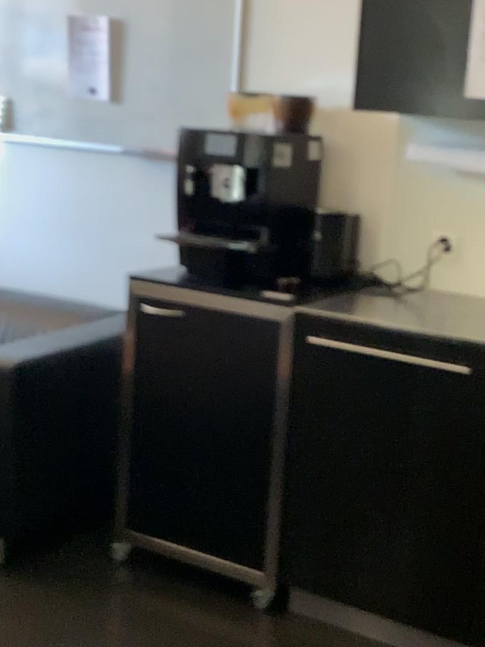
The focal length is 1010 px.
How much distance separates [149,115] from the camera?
3.58m

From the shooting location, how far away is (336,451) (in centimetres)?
271

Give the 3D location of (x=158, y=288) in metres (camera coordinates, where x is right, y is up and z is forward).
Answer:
(-0.25, 0.10, 2.99)

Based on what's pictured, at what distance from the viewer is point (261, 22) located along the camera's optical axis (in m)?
3.31

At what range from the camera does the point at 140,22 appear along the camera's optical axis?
355 cm

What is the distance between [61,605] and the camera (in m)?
2.89

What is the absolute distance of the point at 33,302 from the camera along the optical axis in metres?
4.00

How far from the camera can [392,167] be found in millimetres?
3161

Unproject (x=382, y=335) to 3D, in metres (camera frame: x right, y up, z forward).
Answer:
(0.36, -0.03, 2.59)

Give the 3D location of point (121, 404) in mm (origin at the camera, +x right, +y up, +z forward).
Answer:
(-366, -246, 3105)

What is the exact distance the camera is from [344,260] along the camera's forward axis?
323 cm

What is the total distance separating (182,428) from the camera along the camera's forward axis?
118 inches
